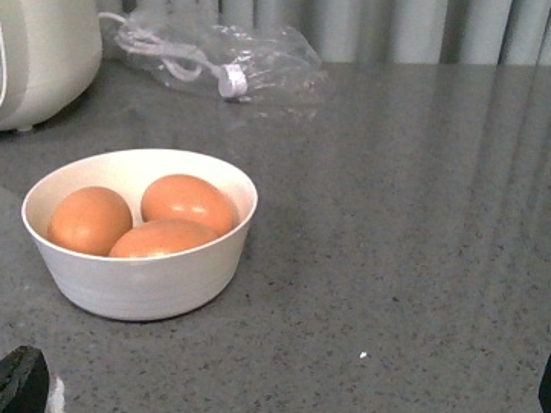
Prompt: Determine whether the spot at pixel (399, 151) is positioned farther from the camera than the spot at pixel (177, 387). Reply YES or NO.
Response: YES

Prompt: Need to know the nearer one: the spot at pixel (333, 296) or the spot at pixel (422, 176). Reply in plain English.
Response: From the camera's viewpoint, the closer of the spot at pixel (333, 296) and the spot at pixel (422, 176) is the spot at pixel (333, 296).

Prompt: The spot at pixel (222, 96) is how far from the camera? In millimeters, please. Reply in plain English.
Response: The distance between the lens and the spot at pixel (222, 96) is 593 millimetres.

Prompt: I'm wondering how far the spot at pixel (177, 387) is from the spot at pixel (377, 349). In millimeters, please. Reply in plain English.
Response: distance from the spot at pixel (377, 349) to the spot at pixel (177, 387) is roughly 94 millimetres

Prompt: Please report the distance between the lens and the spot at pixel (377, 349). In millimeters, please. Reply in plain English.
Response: The spot at pixel (377, 349) is at a depth of 284 millimetres.

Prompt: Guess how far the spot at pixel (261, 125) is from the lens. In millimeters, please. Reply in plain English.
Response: From where the picture was taken, the spot at pixel (261, 125) is about 537 millimetres away.

